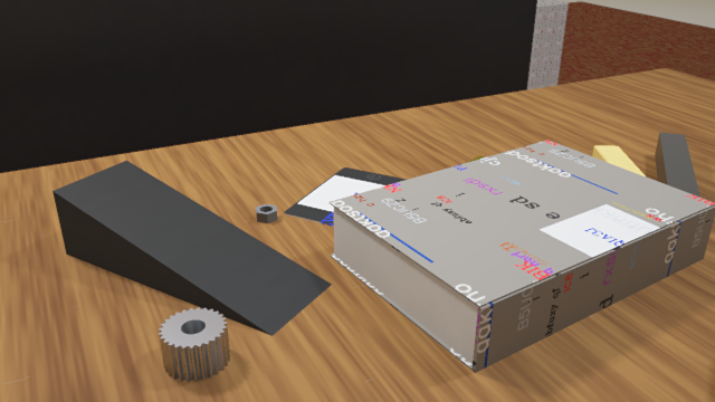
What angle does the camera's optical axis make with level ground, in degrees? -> roughly 26°
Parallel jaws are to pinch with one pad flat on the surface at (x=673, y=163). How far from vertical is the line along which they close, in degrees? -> roughly 0°
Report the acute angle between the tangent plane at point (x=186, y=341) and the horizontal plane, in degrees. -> roughly 2°
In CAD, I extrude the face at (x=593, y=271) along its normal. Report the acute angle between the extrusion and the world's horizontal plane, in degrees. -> roughly 0°
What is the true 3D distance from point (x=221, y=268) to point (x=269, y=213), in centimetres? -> roughly 7.7 centimeters
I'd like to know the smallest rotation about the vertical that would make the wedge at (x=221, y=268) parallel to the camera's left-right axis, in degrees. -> roughly 31°
